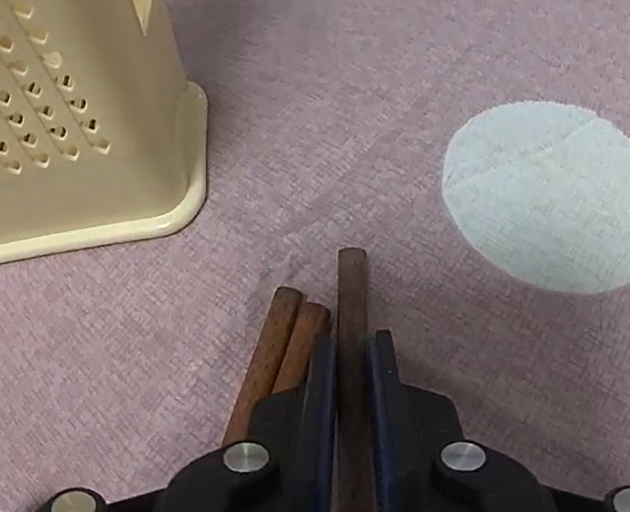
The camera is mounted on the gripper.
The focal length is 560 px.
Input: What depth would a depth sensor at the camera report for the brown wooden chopstick located at x=350, y=292? Round it.
Output: Approximately 14 cm
Input: What depth would a depth sensor at the camera report for the spot at pixel x=34, y=109? Round it.
Output: Approximately 12 cm
Input: What depth would a depth sensor at the camera report for the spot at pixel x=305, y=233? Round it.
Output: Approximately 15 cm
Input: What depth would a depth sensor at the camera report for the spot at pixel x=292, y=331? Round it.
Output: Approximately 14 cm
Input: What depth would a depth sensor at the camera report for the spot at pixel x=320, y=186? Round it.
Output: Approximately 16 cm
